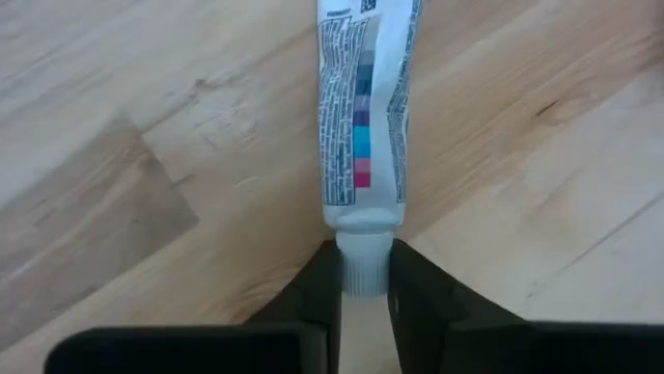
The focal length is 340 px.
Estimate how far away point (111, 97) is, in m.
0.088
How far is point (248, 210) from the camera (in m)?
0.095
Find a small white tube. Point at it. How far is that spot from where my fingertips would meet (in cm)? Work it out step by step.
Where the fingertips would meet: pixel (365, 249), depth ≈ 11.0 cm
Small white tube: pixel (367, 27), depth ≈ 8.5 cm
Ahead = object depth - fingertip depth = 8.5 - 11.0 = -2.5 cm
Right of the fingertips ≈ -0.2 cm
Down from the fingertips ≈ -6.0 cm
Straight-line distance = √(ahead² + right² + down²) = √((-2.5)² + (-0.2)² + (-6.0)²) = 6.5 cm
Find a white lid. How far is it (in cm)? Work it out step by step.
Position in the image: (365, 248)
Edges: (363, 296), (364, 235)
Size in the image = √((364 - 363)² + (296 - 235)²) = 61 px
True size ≈ 1.7 cm
Distance = focal length × true size / size in the image = 340 × 1.7 / 61 = 9.5 cm
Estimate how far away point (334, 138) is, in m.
0.086
